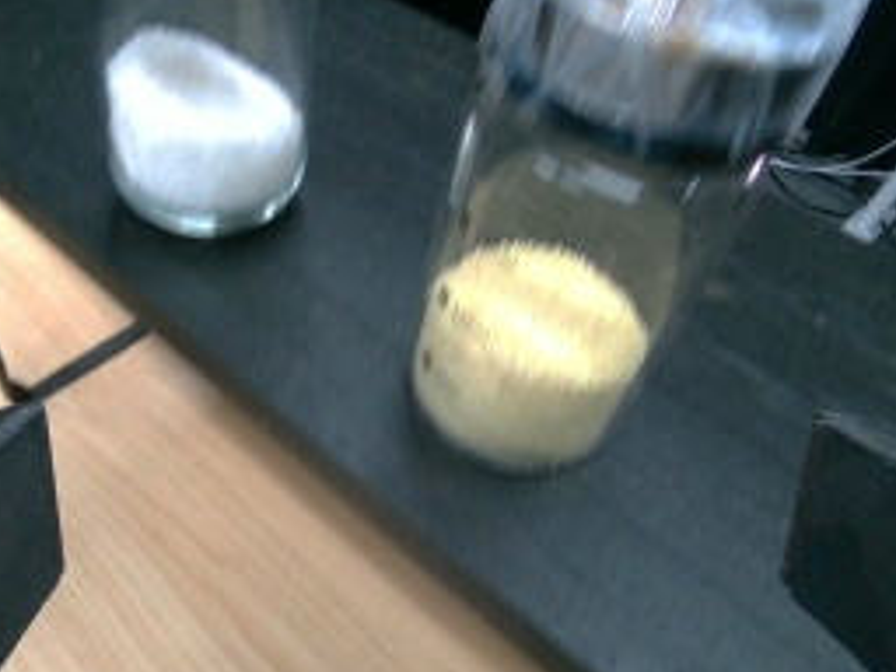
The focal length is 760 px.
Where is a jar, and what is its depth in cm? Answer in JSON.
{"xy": [656, 61], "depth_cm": 11.0}
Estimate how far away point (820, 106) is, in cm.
180.4
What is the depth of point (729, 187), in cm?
12.8
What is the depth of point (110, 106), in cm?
20.5
